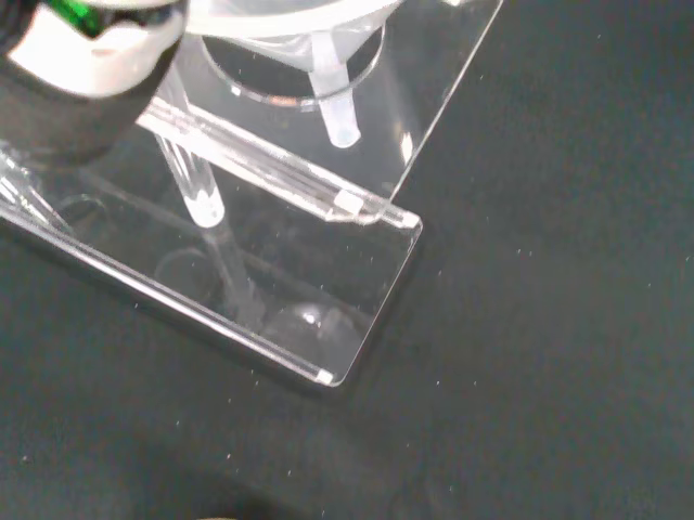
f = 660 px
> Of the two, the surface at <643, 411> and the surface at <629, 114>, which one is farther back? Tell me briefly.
My answer is the surface at <629, 114>.
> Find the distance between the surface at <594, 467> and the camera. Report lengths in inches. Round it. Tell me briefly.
Estimated at 12 in.
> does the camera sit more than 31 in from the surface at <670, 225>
No
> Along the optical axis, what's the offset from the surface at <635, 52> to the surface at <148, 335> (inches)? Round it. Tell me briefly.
About -3 in.
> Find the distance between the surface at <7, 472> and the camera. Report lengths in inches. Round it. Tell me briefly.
Looks like 12 in.
